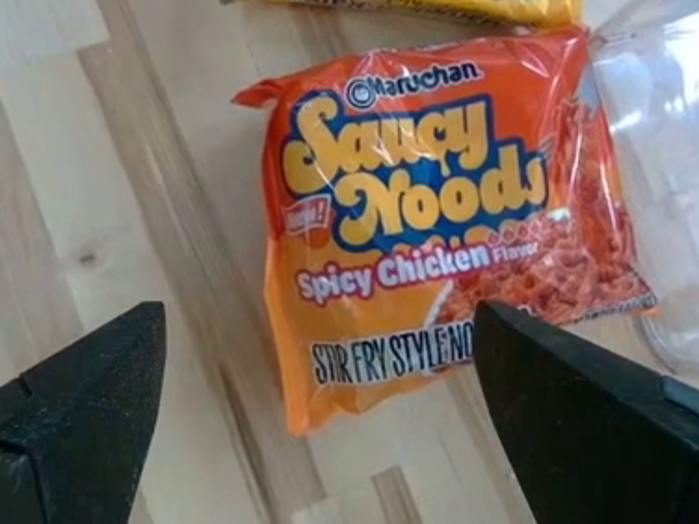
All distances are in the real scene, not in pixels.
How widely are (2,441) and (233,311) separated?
6.20 inches

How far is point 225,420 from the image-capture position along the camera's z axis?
0.697 feet

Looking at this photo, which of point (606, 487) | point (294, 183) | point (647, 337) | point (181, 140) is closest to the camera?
point (606, 487)

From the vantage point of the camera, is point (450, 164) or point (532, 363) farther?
point (450, 164)

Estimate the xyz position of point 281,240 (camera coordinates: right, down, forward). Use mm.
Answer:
(-23, -7, 197)

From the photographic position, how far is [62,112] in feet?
0.667

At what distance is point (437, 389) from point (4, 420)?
188mm

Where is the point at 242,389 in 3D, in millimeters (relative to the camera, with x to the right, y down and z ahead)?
(-38, 45, 215)

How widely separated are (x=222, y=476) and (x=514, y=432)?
141 millimetres

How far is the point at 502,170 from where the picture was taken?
20.5 centimetres

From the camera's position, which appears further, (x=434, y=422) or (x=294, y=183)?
(x=434, y=422)

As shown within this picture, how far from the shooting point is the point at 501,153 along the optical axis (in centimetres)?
20.6

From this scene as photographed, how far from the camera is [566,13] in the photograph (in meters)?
0.231

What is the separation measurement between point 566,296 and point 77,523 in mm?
172

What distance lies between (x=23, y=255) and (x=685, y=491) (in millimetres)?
197

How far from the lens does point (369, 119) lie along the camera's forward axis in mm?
198

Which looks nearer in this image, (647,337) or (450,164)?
(450,164)

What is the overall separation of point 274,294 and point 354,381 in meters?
0.038

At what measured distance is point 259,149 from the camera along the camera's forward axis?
0.222 meters

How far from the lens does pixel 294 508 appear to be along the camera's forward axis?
21.7 centimetres

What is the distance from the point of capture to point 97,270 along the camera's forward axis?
204 mm

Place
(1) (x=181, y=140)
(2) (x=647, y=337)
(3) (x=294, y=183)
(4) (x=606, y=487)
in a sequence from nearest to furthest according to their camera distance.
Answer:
(4) (x=606, y=487)
(3) (x=294, y=183)
(1) (x=181, y=140)
(2) (x=647, y=337)

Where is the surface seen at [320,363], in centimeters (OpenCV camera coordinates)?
(-1.0, 3.3, 20.0)
